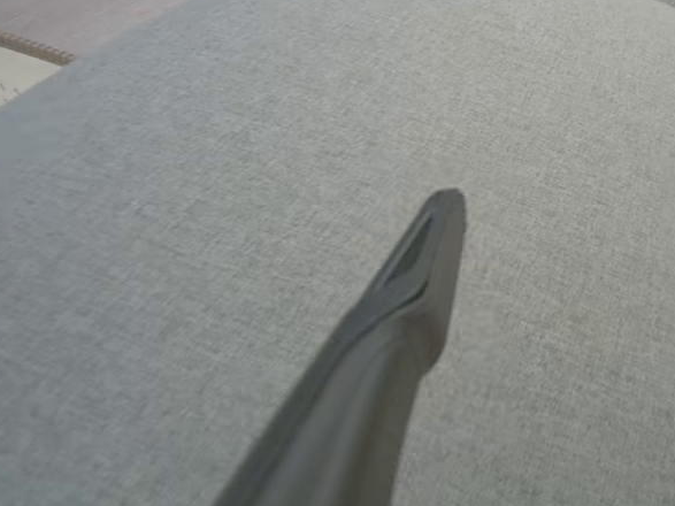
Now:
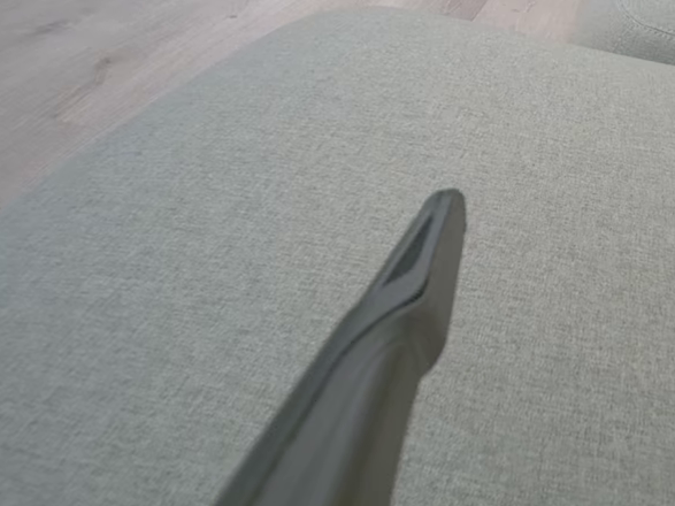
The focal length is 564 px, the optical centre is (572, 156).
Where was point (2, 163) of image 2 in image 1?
[44, 11]
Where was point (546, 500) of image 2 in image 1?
[622, 367]
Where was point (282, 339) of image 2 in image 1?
[397, 196]
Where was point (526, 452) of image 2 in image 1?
[606, 327]
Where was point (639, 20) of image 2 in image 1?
out of view
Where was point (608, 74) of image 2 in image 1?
out of view
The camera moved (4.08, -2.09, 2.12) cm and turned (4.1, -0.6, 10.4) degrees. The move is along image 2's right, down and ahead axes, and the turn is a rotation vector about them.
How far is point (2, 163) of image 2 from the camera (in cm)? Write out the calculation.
Same point in image 1: (44, 11)
Lens distortion: too large to triangulate
Depth by eye ~ 69.8 cm
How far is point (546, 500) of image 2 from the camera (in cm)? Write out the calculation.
Same point in image 1: (622, 367)
Lens distortion: small
Without the rotation = (622, 367) rotated by (-4.1, 0.6, -10.4) degrees = (672, 401)
Parallax in x = 672 - 546 = 126 px
Pixels from centre = 672 - 572 = 100 px
Depth = (focal length * move right - pixels from centre * move ahead) / parallax = (564 * 4.08 - 100 * 2.12) / 126 = (2301.12 - 212) / 126 = 2089.12 / 126 = 16.6 cm
